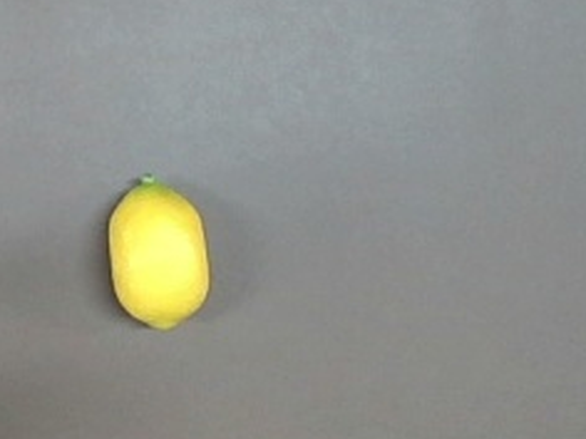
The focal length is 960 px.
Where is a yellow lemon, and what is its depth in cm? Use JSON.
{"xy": [157, 229], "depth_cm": 56.1}
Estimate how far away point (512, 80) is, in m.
0.618
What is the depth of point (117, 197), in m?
0.613
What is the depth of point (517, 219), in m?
0.627
